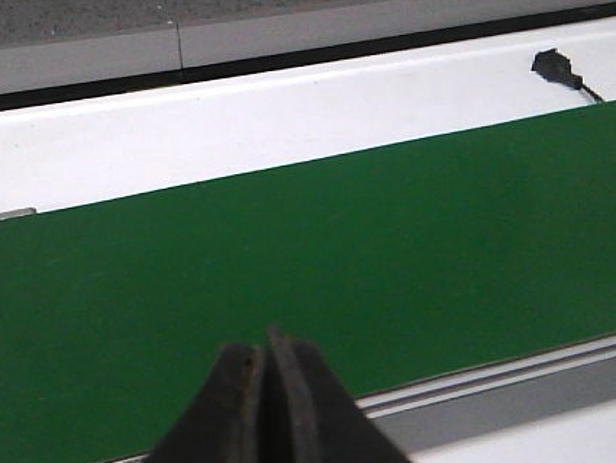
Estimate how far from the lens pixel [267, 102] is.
21.5 in
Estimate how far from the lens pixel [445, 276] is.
13.9 in
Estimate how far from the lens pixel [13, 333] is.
12.7 in
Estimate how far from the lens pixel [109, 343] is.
12.6 in
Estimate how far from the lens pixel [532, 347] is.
12.9 in
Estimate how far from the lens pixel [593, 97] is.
21.8 in
